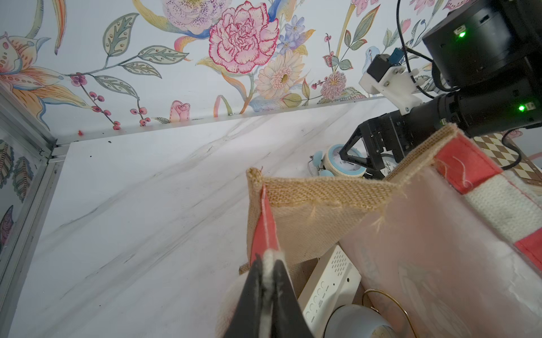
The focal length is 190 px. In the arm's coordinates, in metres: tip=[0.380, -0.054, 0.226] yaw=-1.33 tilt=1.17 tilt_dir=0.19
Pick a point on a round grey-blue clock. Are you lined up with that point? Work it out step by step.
Round grey-blue clock: pixel (354, 321)
Where the gripper would land if lowered straight down: (268, 272)
Error right in the image ≈ 0.113 m
Error up in the image ≈ -0.013 m
Image right, in the arm's axes = (cos(yaw), sin(yaw)) = (cos(-1.33), sin(-1.33)) = (0.238, -0.971)
Image up, in the arm's axes = (-sin(yaw), cos(yaw)) = (0.971, 0.238)
Move = error right × image right + error up × image up = 0.113 × (0.238, -0.971) + (-0.013) × (0.971, 0.238) = (0.014, -0.113) m
Goal = tip + move = (0.380, -0.054) + (0.014, -0.113) = (0.394, -0.167) m
Distance to move = √(0.014² + (-0.113)²) = 0.114 m
Lined up (within 0.02 m)? 0.114 ≥ 0.02, so no
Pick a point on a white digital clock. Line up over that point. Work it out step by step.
White digital clock: pixel (331, 280)
Where the gripper would land if lowered straight down: (268, 272)
Error right in the image ≈ 0.101 m
Error up in the image ≈ 0.028 m, ignoring height (the point only appears below the landing spot because of the viewpoint)
Image right, in the arm's axes = (cos(yaw), sin(yaw)) = (cos(-1.33), sin(-1.33)) = (0.238, -0.971)
Image up, in the arm's axes = (-sin(yaw), cos(yaw)) = (0.971, 0.238)
Move = error right × image right + error up × image up = 0.101 × (0.238, -0.971) + 0.028 × (0.971, 0.238) = (0.051, -0.091) m
Goal = tip + move = (0.380, -0.054) + (0.051, -0.091) = (0.431, -0.145) m
Distance to move = √(0.051² + (-0.091)²) = 0.104 m
Already lined up (within 0.02 m)? 0.104 ≥ 0.02, so no
